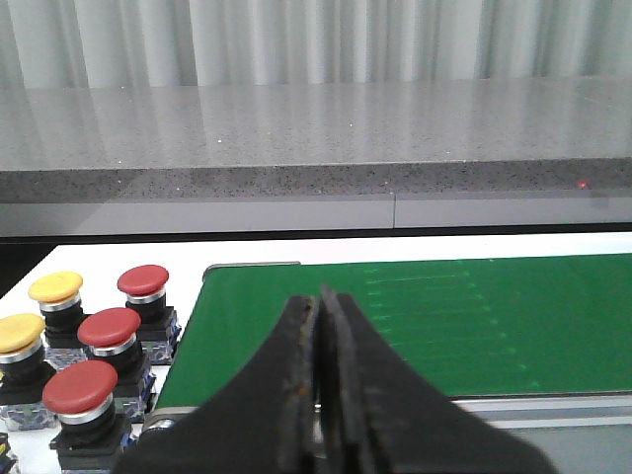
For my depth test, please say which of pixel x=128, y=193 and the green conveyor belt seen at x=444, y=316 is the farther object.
pixel x=128, y=193

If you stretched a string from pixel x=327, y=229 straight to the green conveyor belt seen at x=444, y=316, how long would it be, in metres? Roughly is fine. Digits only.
0.29

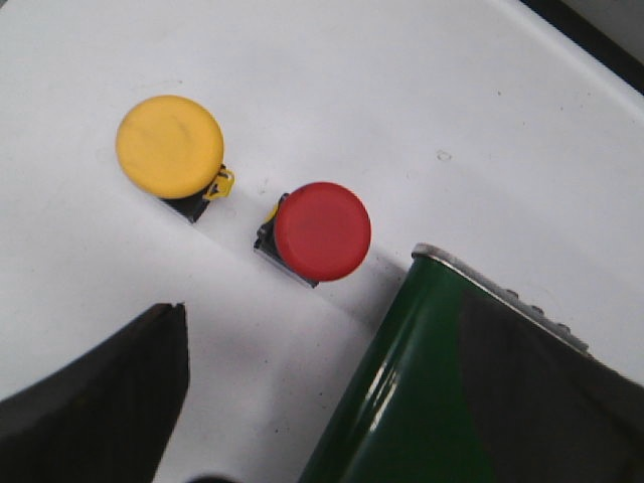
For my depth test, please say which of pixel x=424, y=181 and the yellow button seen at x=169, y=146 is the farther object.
pixel x=424, y=181

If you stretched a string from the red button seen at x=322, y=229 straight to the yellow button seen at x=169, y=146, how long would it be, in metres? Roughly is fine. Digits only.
0.07

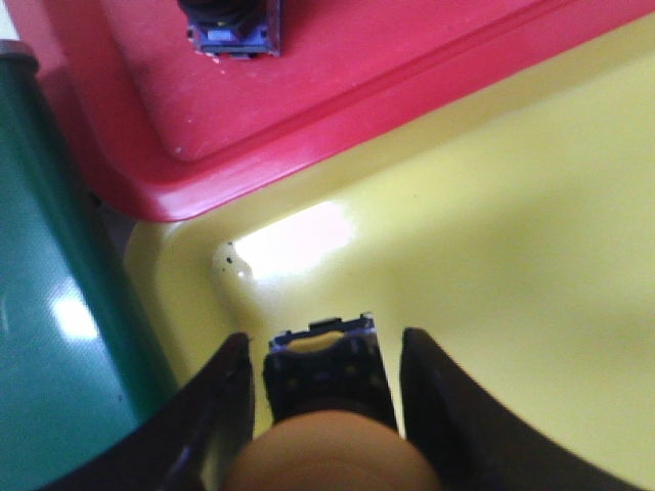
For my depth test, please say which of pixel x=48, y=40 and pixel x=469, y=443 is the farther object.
pixel x=48, y=40

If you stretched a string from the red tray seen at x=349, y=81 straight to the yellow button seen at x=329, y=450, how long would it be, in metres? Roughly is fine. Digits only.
0.16

